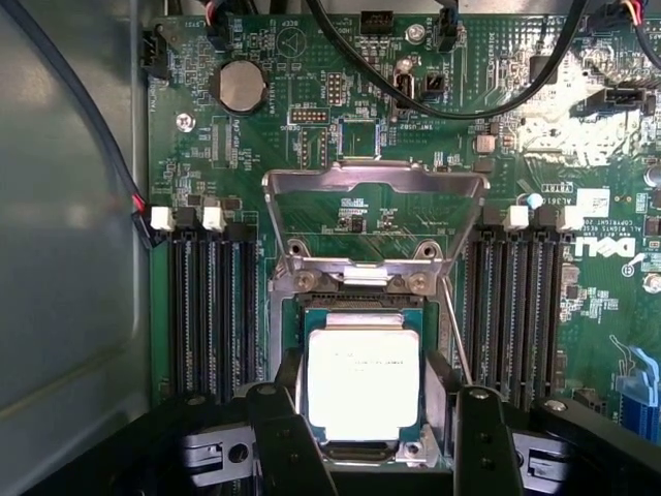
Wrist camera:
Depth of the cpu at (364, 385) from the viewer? 14.6 centimeters
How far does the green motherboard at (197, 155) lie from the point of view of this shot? 17.2 centimeters
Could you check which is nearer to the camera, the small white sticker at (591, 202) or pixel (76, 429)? pixel (76, 429)
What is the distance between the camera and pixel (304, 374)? 14.6 centimeters
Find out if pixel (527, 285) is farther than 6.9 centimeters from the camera yes
